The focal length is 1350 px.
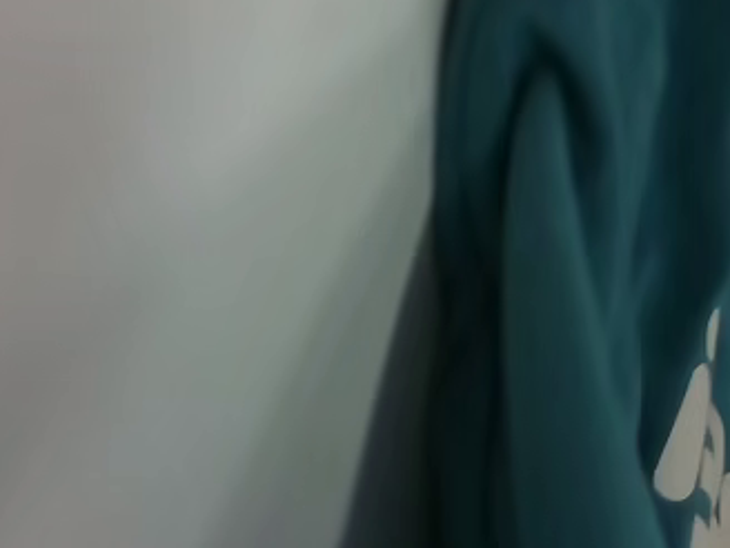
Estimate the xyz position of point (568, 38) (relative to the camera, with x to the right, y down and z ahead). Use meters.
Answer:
(0.035, -0.040, 0.234)

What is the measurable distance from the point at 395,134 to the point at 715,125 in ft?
0.51

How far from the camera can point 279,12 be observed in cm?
18.8

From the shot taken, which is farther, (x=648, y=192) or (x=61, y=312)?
(x=648, y=192)

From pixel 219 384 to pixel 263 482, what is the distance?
1.7cm

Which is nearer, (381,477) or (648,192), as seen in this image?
(381,477)

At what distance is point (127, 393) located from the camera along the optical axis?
0.16 metres

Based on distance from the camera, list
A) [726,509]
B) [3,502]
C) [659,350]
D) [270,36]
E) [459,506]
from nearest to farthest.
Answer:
[3,502], [270,36], [459,506], [659,350], [726,509]

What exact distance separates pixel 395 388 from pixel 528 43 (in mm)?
64

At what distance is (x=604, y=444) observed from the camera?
0.22 m

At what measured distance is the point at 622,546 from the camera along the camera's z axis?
0.702 ft

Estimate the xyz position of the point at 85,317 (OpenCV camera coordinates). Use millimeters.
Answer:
(-30, 5, 152)

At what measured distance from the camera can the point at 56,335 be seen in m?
0.15

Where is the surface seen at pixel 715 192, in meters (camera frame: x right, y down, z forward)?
(0.089, -0.021, 0.343)

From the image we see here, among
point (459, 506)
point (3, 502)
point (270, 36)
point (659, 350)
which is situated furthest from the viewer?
point (659, 350)

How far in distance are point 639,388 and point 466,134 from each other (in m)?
0.09

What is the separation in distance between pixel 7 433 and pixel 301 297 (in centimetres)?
6.0

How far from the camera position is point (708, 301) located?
1.087ft

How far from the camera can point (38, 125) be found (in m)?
0.15

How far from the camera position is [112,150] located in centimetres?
15.7

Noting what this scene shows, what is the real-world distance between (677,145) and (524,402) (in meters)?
0.15

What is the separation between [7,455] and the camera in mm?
141
